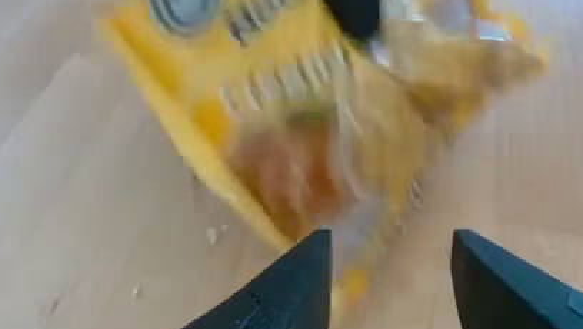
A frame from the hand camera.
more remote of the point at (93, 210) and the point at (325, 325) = point at (93, 210)
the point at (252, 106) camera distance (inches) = 5.3
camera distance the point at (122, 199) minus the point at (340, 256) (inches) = 2.5
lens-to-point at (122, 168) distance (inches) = 8.7
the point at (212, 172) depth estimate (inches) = 5.6
